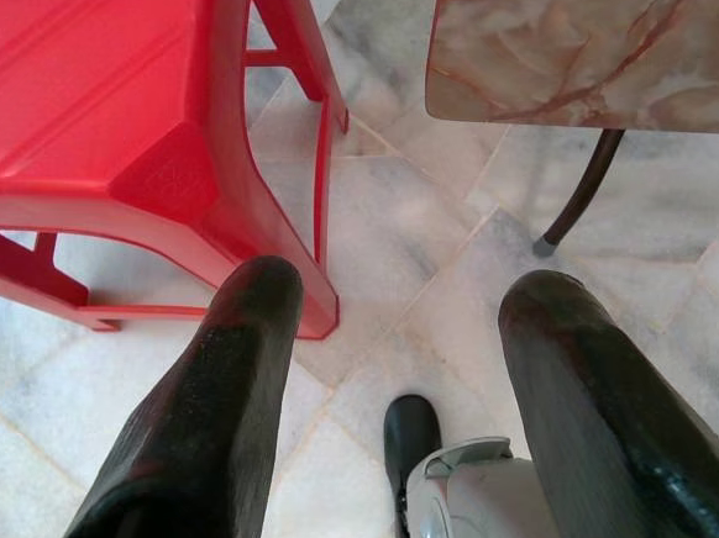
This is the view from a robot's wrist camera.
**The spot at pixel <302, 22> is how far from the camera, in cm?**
49.5 cm

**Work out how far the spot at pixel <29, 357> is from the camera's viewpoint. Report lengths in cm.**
67.4 cm

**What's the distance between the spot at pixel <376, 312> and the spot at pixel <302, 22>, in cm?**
35.8 cm

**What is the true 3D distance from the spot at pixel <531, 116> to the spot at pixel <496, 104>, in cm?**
3.9 cm

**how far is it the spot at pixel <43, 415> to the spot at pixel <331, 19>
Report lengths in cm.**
70.0 cm

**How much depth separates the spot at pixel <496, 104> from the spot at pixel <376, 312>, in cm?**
23.4 cm

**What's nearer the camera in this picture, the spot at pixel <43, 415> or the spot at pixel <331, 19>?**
The spot at pixel <43, 415>

